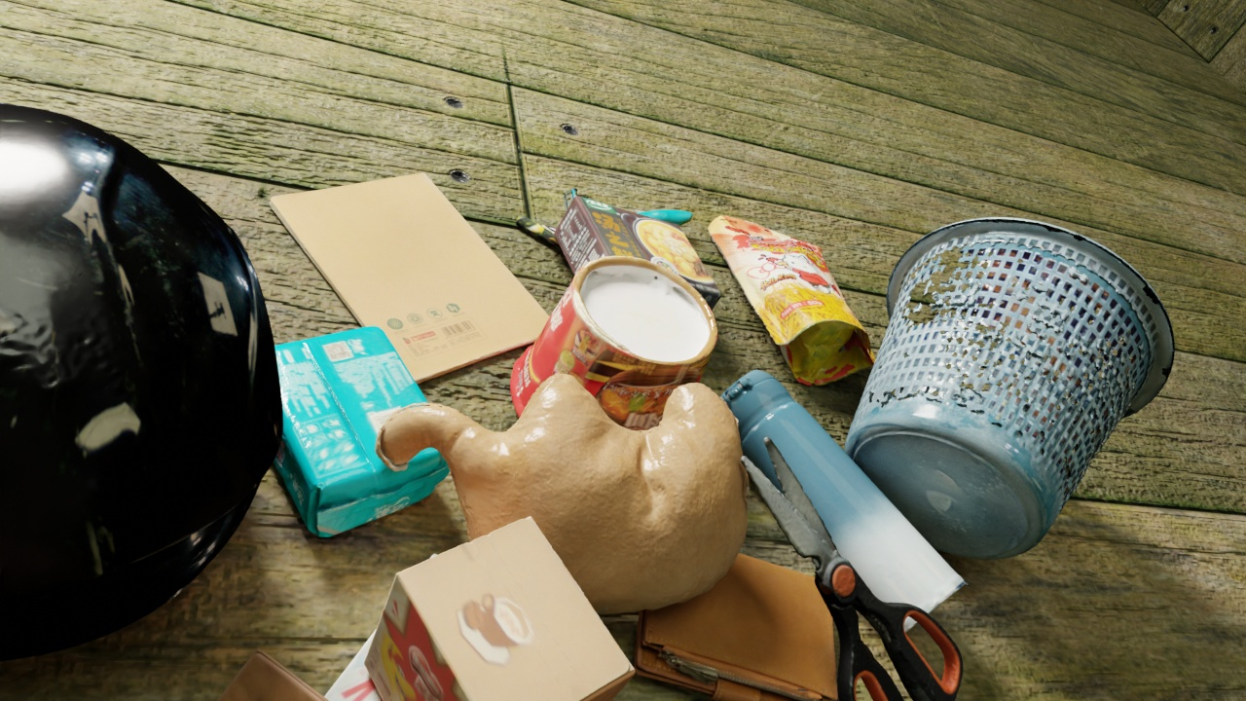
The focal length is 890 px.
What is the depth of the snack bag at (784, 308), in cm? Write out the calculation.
Edges: (726, 216), (825, 385)
Real span across the line of sight ≈ 18.6 cm
Apparent span = √((825 − 726)² + (385 − 216)²) = 196 px
Distance = focal length × real span ÷ apparent span = 890 × 18.6 ÷ 196 = 84.5 cm
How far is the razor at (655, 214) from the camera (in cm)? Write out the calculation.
Edges: (564, 196), (692, 218)
Real span across the line of sight ≈ 12.3 cm
Apparent span = √((692 − 564)² + (218 − 196)²) = 130 px
Distance = focal length × real span ÷ apparent span = 890 × 12.3 ÷ 130 = 84.2 cm
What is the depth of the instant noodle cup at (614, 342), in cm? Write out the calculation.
Edges: (516, 361), (709, 360)
Real span across the line of sight ≈ 14.0 cm
Apparent span = √((709 − 516)² + (361 − 360)²) = 193 px
Distance = focal length × real span ÷ apparent span = 890 × 14.0 ÷ 193 = 64.6 cm
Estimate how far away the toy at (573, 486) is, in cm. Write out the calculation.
Edges: (377, 450), (741, 450)
Real span across the line of sight ≈ 21.4 cm
Apparent span = 741 − 377 = 364 px
Distance = focal length × real span ÷ apparent span = 890 × 21.4 ÷ 364 = 52.3 cm
